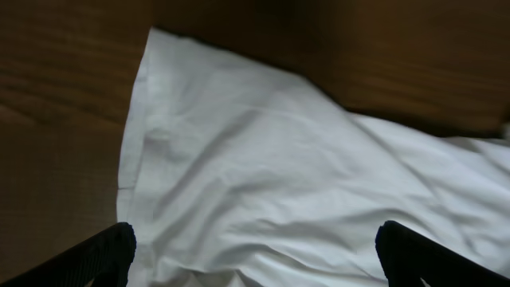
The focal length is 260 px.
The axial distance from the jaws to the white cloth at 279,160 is 13 centimeters.
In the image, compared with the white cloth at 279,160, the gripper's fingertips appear lower.
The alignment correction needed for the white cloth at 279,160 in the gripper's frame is 2 centimeters to the right and 4 centimeters down.
